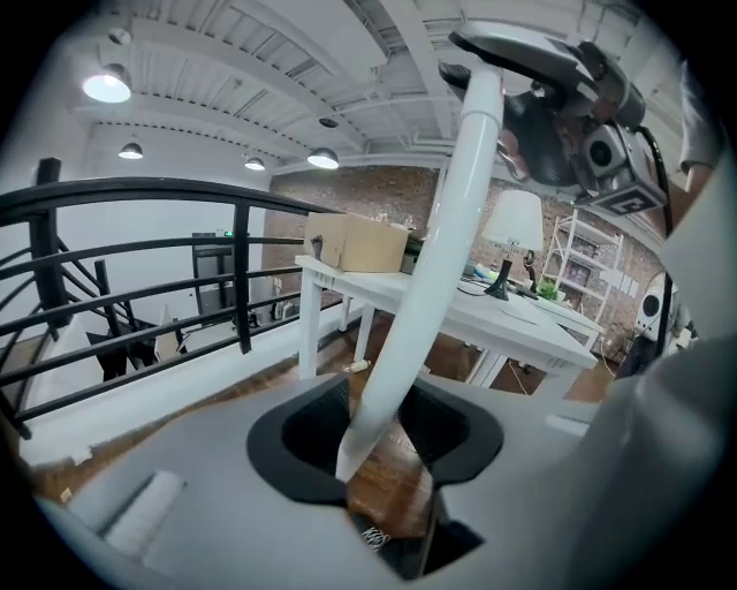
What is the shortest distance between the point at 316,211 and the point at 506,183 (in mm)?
3236

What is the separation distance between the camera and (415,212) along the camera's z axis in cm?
310.6

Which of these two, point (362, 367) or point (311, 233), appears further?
point (362, 367)

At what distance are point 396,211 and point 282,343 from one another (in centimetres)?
315.4

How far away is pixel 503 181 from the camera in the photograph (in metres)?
2.239

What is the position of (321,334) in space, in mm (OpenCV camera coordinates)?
(-385, 364, 1373)

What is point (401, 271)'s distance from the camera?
1.855ft

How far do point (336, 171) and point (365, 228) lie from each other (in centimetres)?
444.8

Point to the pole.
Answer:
(442,254)

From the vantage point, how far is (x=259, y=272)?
82.4 cm

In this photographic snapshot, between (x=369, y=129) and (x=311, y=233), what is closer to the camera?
(x=311, y=233)

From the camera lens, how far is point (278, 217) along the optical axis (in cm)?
509.7

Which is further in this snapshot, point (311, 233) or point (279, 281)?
point (279, 281)

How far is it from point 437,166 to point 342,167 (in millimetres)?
2232

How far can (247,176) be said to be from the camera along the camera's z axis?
4245 millimetres

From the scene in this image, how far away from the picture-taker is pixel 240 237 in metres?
0.671

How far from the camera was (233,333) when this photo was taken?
4796 mm

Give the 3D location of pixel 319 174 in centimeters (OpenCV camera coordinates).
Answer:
(-131.0, -308.3, 403.3)
